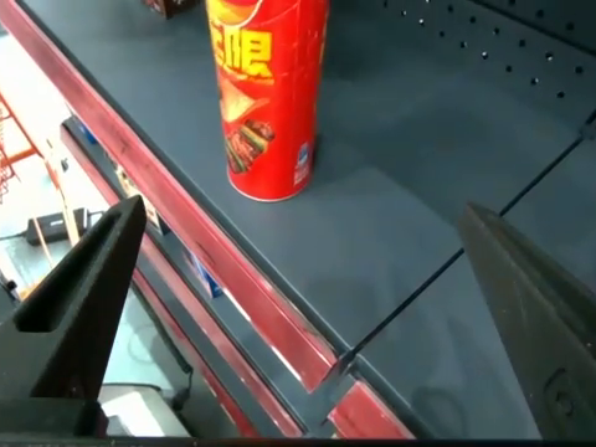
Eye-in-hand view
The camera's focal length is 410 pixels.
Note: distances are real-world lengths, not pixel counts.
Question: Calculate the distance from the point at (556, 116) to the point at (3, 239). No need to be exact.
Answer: About 59 inches.

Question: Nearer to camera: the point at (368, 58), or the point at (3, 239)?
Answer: The point at (368, 58).

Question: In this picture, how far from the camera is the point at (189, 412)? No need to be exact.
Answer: About 40 inches.

